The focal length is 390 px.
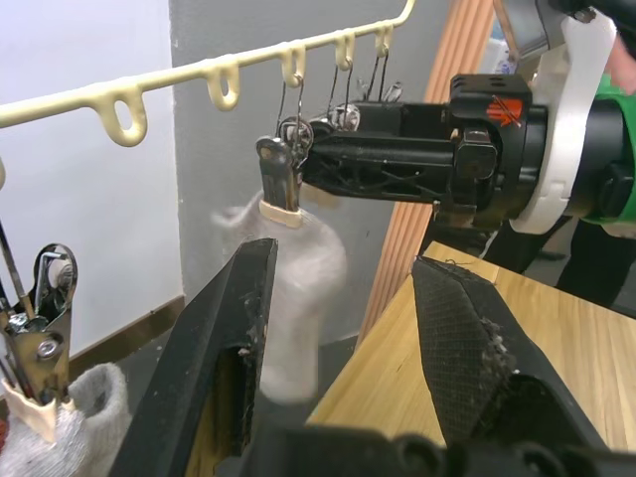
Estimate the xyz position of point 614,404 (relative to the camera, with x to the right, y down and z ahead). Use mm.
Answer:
(254, 143, 327)

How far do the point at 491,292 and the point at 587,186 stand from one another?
8.4 centimetres

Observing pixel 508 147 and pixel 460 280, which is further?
pixel 508 147

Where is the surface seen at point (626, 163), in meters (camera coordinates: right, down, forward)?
(0.101, -0.024, 0.125)

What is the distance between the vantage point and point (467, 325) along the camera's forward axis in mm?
72

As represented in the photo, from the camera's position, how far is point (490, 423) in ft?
0.212

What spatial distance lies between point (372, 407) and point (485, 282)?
0.275 metres

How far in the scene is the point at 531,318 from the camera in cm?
41.3

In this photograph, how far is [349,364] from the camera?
35.6 cm

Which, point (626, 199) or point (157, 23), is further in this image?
point (157, 23)

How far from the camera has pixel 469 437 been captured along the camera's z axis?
0.068 meters

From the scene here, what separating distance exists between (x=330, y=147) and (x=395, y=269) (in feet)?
1.563

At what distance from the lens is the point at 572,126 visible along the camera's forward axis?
125 millimetres

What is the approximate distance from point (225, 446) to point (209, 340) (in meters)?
0.019

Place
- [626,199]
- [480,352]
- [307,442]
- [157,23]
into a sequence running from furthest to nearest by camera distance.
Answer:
[157,23], [626,199], [480,352], [307,442]

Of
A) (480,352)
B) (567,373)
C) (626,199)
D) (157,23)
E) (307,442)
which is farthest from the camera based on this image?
(157,23)

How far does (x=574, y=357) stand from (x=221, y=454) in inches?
16.23

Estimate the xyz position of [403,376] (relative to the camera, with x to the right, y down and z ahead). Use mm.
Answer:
(77, 124, 347)

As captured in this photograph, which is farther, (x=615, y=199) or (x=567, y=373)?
(x=567, y=373)

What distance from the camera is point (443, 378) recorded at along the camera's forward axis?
3.06 inches

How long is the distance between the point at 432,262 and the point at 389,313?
332mm

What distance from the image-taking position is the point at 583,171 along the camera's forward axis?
12.8 centimetres

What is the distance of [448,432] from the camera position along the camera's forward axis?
0.243 feet
